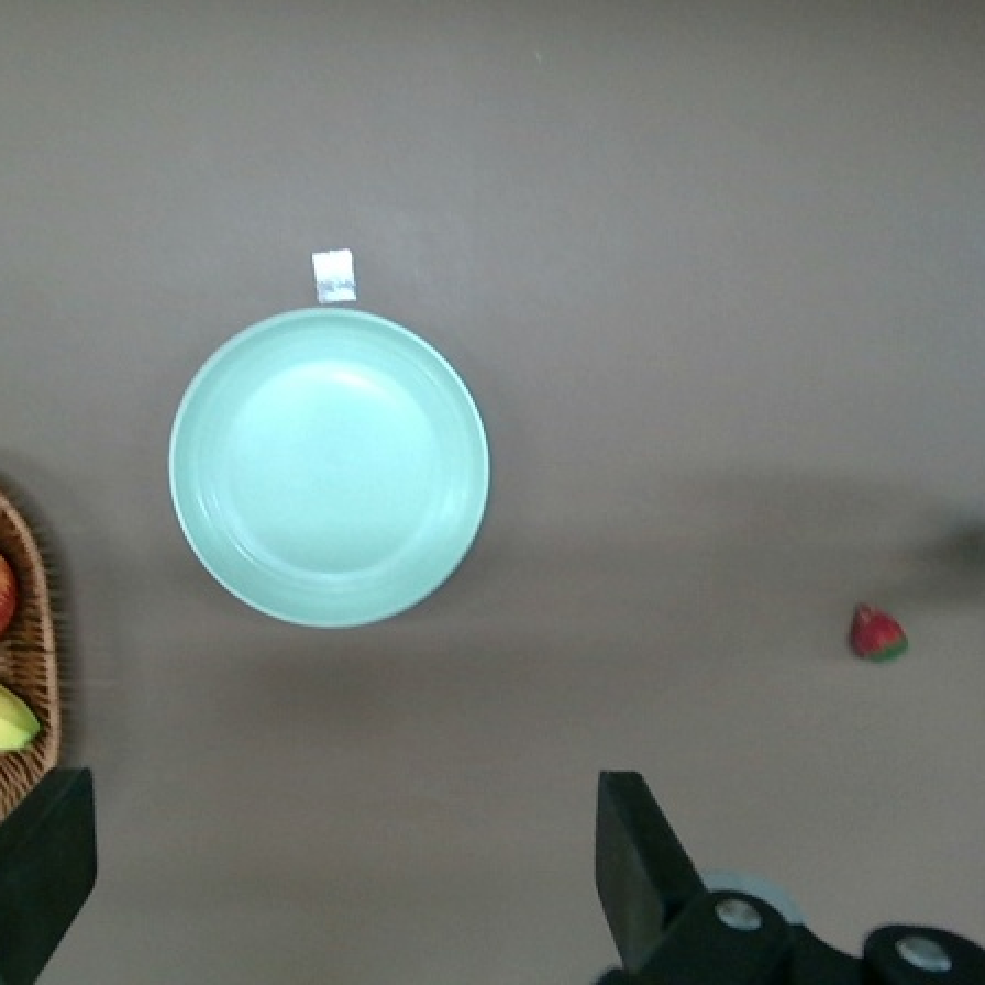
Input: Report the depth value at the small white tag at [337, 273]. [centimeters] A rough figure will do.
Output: It's roughly 53 cm from the lens.
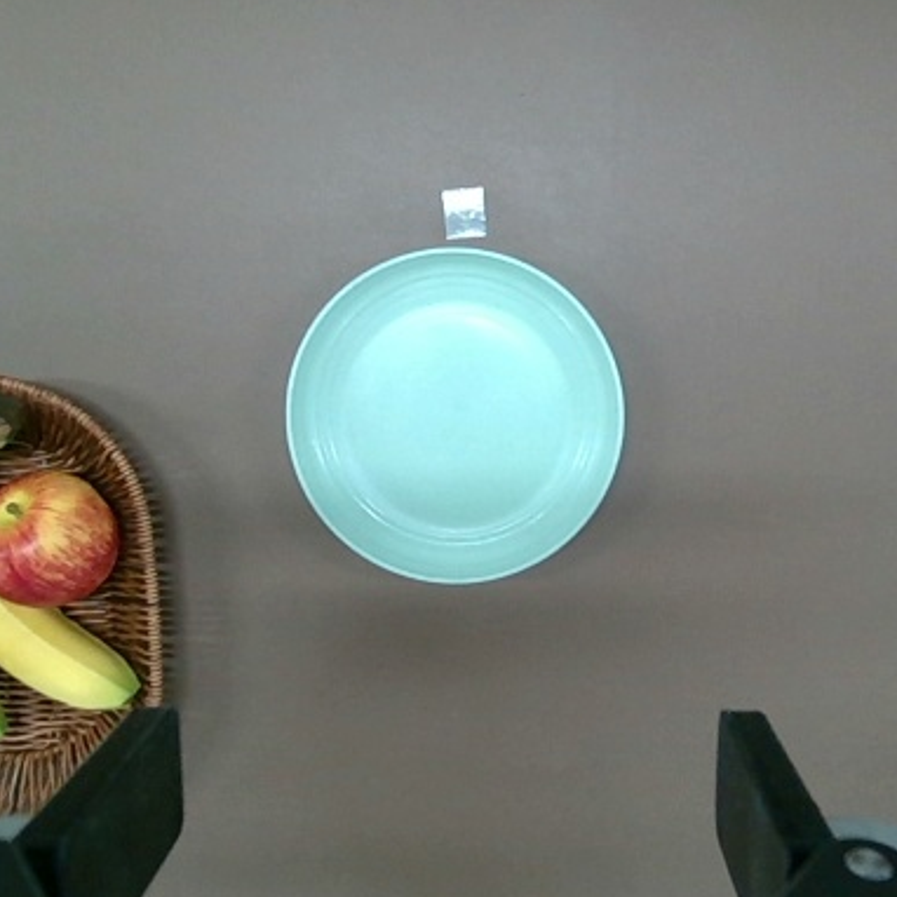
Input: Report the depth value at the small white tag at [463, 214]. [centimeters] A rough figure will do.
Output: It's roughly 54 cm from the lens.
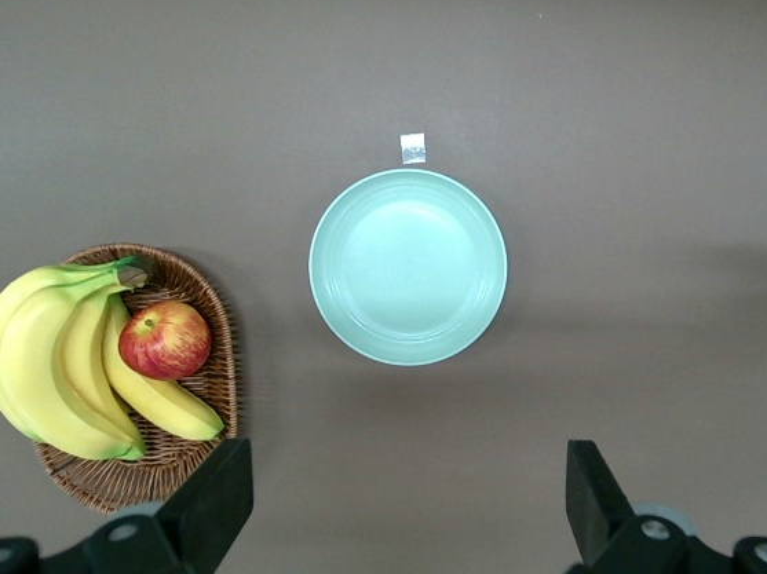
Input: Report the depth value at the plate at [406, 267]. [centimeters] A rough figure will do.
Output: It's roughly 55 cm from the lens.
